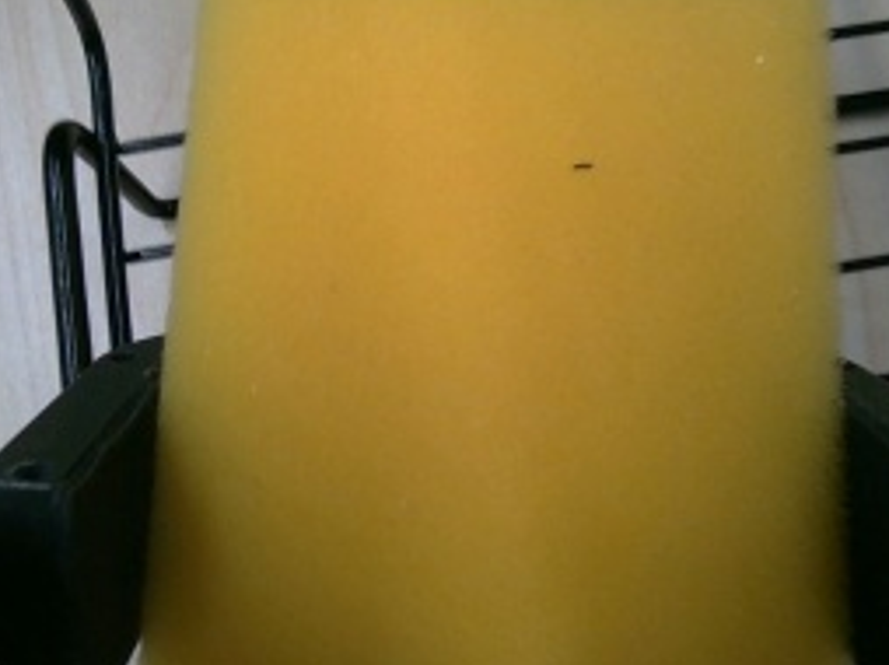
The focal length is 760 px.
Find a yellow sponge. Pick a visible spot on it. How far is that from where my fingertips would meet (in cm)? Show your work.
Where the fingertips would meet: at (451, 365), depth ≈ 11.2 cm
Yellow sponge: at (498, 530), depth ≈ 7.0 cm
Forward = object depth − fingertip depth = 7.0 − 11.2 = -4.2 cm
Right of the fingertips ≈ 0.1 cm
Down from the fingertips ≈ 1.3 cm
Distance = √(forward² + right² + down²) = √((-4.2)² + 0.1² + 1.3²) = 4.4 cm
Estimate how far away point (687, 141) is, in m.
0.07
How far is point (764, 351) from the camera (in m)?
0.07
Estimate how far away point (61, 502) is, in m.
0.06
